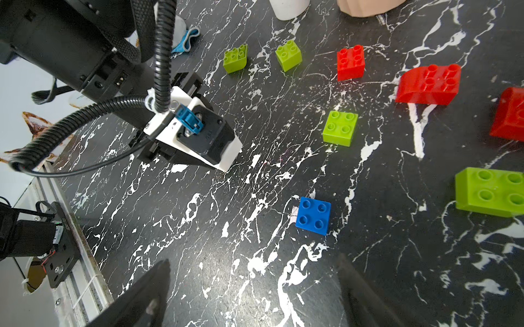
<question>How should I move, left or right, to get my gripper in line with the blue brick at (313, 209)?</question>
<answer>right</answer>
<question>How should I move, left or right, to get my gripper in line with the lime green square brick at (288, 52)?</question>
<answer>right</answer>
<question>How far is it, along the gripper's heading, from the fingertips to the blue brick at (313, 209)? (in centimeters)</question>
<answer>approx. 9.4 centimeters</answer>
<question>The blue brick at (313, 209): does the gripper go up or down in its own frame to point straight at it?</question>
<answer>down</answer>
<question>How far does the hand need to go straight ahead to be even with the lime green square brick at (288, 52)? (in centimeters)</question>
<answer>approx. 27.3 centimeters</answer>
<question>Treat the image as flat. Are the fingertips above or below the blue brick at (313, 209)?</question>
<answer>below</answer>
